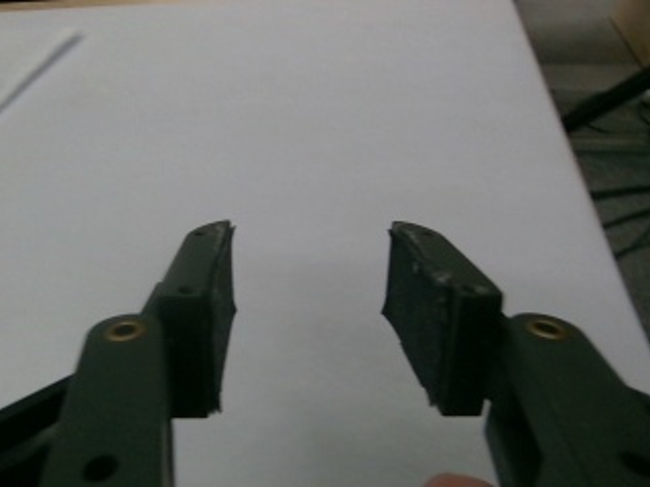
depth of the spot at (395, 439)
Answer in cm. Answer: roughly 12.8 cm
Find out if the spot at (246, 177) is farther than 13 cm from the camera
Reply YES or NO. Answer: YES
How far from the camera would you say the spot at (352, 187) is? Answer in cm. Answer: roughly 20.6 cm
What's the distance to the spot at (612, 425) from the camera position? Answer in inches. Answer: roughly 2.2 in
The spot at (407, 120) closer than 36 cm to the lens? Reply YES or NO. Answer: YES
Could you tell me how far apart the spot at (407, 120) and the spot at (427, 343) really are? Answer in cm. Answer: roughly 18.1 cm
